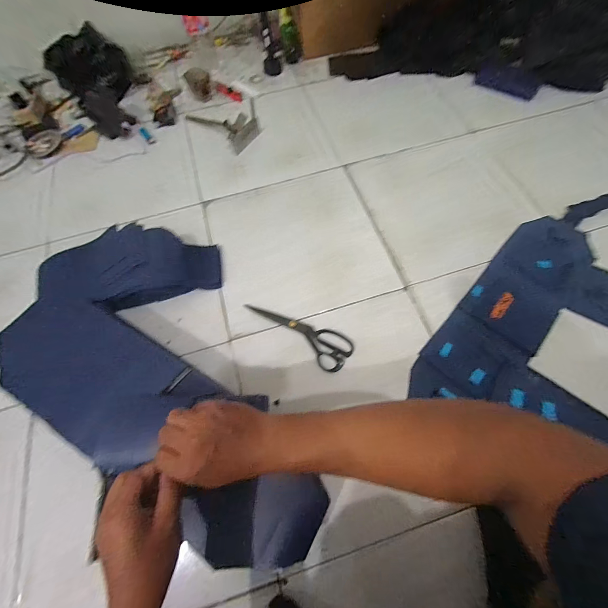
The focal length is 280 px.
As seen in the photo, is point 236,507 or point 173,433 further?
point 236,507

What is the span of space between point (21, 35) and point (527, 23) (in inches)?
66.32

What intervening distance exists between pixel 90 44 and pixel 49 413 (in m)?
1.062

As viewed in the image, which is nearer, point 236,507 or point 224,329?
point 236,507

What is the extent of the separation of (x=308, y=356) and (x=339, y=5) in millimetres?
1117

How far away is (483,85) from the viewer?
3.045ft

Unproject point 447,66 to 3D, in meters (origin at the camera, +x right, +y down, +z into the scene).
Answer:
(0.484, -0.801, 0.953)

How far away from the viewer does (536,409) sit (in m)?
0.506

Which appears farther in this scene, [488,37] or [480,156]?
[488,37]

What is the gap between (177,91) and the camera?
92.9cm

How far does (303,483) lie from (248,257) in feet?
1.571

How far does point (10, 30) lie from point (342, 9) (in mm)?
1151

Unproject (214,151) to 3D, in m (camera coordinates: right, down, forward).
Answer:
(-0.261, -0.445, 0.821)

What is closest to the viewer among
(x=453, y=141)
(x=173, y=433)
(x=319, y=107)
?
(x=173, y=433)

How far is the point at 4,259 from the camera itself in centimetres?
70.6

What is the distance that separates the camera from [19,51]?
1.012 metres

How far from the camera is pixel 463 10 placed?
2.809 ft

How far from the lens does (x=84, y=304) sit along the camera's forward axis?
0.523 metres

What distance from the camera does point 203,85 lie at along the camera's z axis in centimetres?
89.2

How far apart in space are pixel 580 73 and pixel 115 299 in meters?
1.425

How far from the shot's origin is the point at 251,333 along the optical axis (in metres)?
0.607

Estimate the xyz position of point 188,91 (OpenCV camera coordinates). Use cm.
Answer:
(-37.9, -69.9, 92.8)

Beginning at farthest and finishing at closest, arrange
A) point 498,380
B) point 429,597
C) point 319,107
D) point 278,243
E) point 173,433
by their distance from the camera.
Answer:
point 319,107, point 278,243, point 498,380, point 429,597, point 173,433
